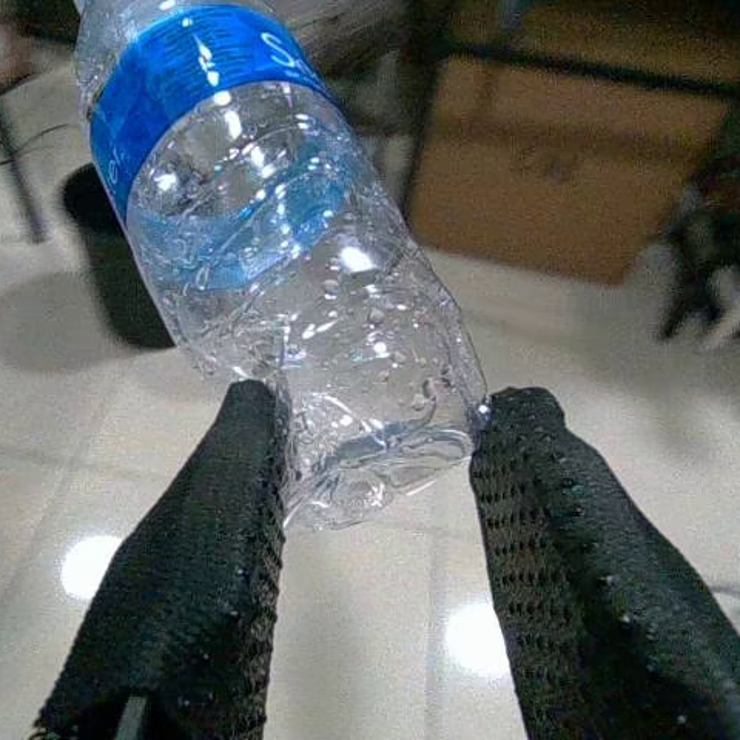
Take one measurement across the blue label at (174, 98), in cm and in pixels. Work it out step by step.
True size ≈ 4.9 cm
Edges: (92, 151), (285, 29)
Size in pixels = sqrt((285 - 92)^2 + (151 - 29)^2) = 228 px
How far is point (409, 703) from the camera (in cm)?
75.4
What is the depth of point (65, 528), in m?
0.867
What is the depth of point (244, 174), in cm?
11.6
